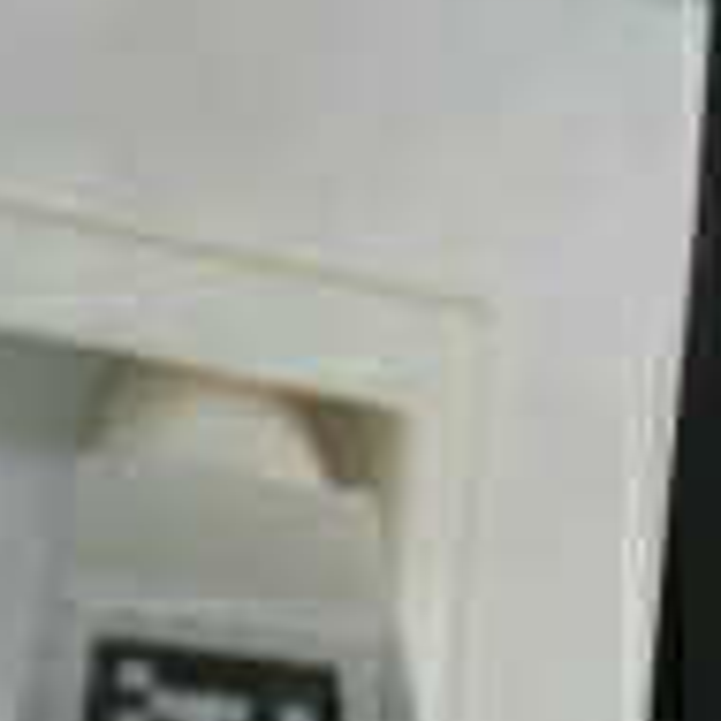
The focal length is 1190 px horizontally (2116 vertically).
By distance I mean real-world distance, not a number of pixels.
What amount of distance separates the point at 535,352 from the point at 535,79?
16 millimetres

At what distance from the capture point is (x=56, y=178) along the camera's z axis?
0.387 feet

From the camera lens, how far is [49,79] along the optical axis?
0.383 feet

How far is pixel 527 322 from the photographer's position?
12.6cm

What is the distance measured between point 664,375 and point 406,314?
1.06 inches

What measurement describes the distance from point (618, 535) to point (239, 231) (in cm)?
4.3

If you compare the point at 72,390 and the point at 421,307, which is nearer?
the point at 421,307

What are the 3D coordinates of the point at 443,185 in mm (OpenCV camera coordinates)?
(8, -10, 124)

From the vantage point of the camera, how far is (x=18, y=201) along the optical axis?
118 millimetres

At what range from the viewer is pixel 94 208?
0.391ft

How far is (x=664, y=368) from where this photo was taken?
129 mm

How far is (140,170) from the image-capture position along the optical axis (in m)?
0.119

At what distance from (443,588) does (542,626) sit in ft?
0.035

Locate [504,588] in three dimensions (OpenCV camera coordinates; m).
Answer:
(0.015, 0.013, 0.129)

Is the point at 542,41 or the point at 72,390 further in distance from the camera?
the point at 72,390

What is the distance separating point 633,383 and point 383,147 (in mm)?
29

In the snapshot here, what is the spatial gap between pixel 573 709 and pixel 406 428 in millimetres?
25

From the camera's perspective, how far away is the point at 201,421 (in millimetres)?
130

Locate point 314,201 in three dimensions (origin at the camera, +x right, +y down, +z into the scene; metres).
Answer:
(-0.005, -0.009, 0.122)

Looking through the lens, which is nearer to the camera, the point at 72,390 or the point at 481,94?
the point at 481,94

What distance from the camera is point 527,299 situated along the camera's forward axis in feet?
0.414
